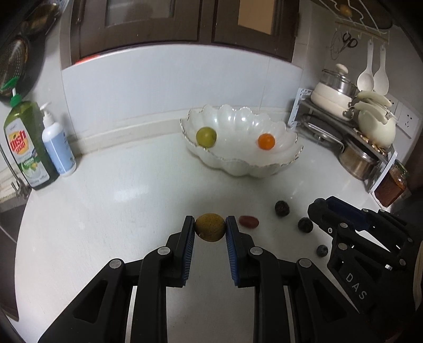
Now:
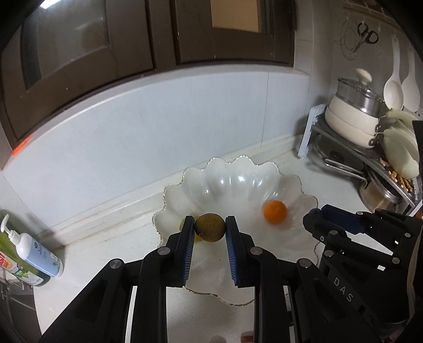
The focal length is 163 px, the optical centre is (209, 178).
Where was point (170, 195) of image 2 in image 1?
[192, 117]
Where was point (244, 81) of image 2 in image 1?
[253, 59]
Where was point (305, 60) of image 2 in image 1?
[300, 58]
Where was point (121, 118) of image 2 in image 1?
[175, 58]
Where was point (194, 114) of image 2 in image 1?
[218, 71]
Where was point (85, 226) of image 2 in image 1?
[113, 134]
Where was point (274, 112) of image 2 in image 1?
[271, 86]
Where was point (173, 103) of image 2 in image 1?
[208, 60]
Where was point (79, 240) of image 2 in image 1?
[100, 149]
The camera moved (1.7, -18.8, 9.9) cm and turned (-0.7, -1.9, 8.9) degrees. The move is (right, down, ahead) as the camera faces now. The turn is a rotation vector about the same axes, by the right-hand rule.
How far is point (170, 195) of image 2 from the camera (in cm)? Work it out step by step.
Same point in image 1: (192, 117)
Lens distortion: too large to triangulate
Depth: about 28.9 cm
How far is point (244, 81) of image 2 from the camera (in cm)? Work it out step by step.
Same point in image 1: (253, 59)
Lens distortion: too large to triangulate
Depth: about 26.7 cm
